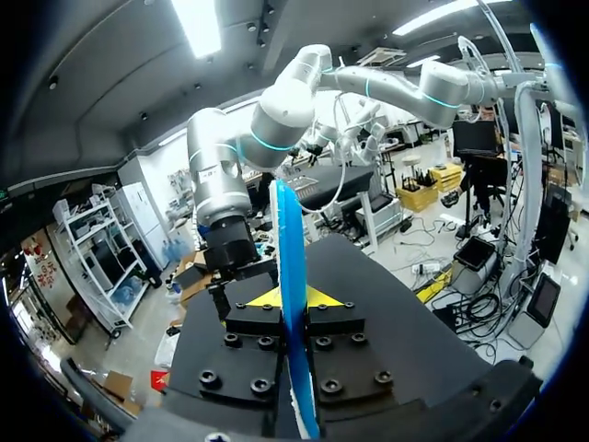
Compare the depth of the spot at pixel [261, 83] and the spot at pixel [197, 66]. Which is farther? The spot at pixel [261, 83].
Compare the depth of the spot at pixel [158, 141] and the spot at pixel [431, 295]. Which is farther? The spot at pixel [158, 141].
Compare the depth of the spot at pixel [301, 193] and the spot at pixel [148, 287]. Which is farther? The spot at pixel [148, 287].
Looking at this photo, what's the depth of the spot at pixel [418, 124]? 4.84 m.
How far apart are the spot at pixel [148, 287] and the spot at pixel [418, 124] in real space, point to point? 8.23 m.
